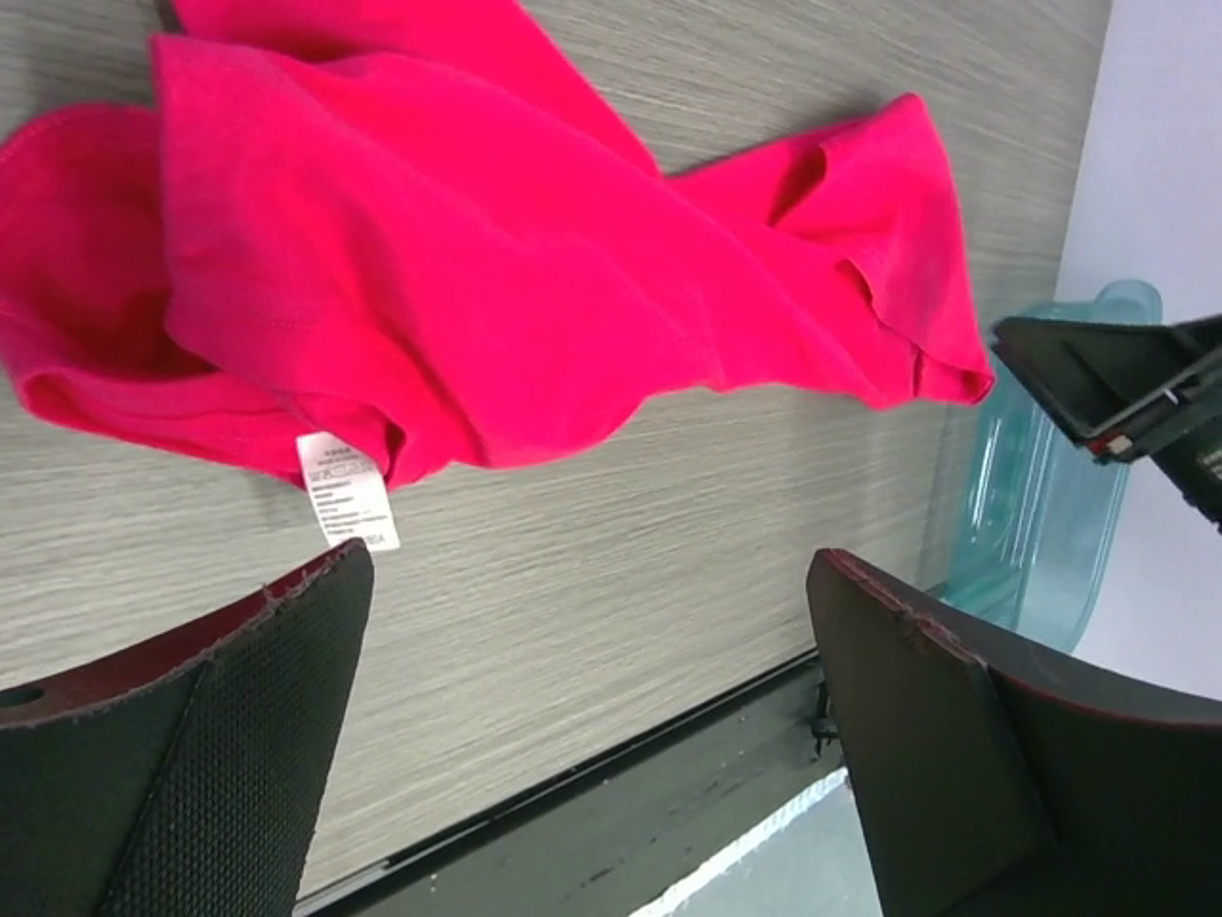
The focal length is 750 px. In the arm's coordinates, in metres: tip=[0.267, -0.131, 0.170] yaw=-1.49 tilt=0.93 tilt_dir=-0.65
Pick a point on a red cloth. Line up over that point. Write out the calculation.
Red cloth: pixel (375, 228)
Where the gripper would land: (340, 451)
Gap right in the picture ≈ -0.005 m, after correcting for the viewing angle (in raw pixels, the point is right of the landing spot)
Gap up in the picture ≈ 0.067 m
Picture right, in the arm's axes = (cos(yaw), sin(yaw)) = (cos(-1.49), sin(-1.49)) = (0.081, -0.997)
Picture up, in the arm's axes = (-sin(yaw), cos(yaw)) = (0.997, 0.081)
Move = gap right · picture right + gap up · picture up = -0.005 · (0.081, -0.997) + 0.067 · (0.997, 0.081) = (0.066, 0.010) m
New position = tip + move = (0.267, -0.131) + (0.066, 0.010) = (0.333, -0.121) m
Length of the move = √(0.066² + 0.010²) = 0.067 m
Lined up before the move (within 0.02 m)? 0.067 ≥ 0.02, so no
